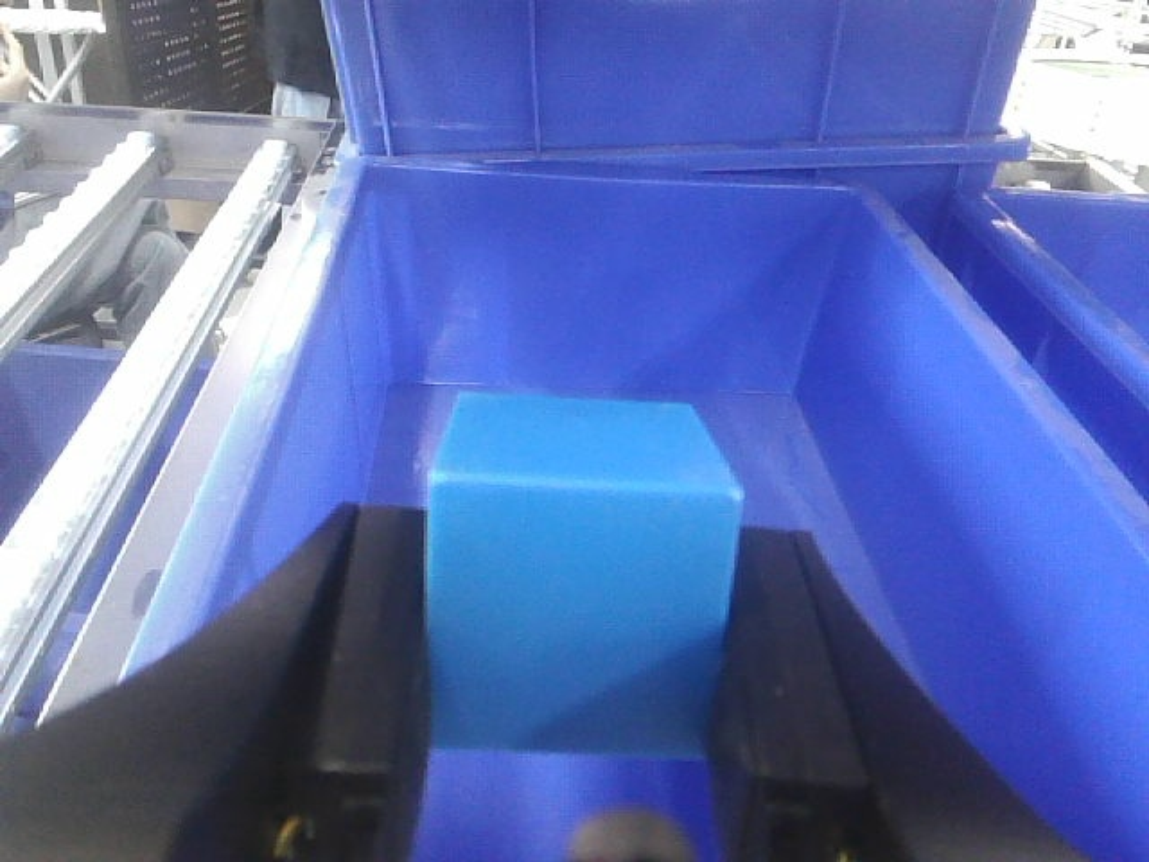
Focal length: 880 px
the small matte blue cube, width
In inches, please. Use a full sentence. The real width of the small matte blue cube is roughly 1.3 in.
What's the length of the vector from the blue bin at (1024, 264) to the small matte blue cube at (584, 519) in inches? Use a full sentence. The direct distance between the blue bin at (1024, 264) and the small matte blue cube at (584, 519) works out to 20.7 in.
Of the two, the blue bin at (1024, 264) and the small matte blue cube, which one is farther back? Use a full sentence. Comparing how far the blue bin at (1024, 264) and the small matte blue cube are from the camera, the farther is the blue bin.
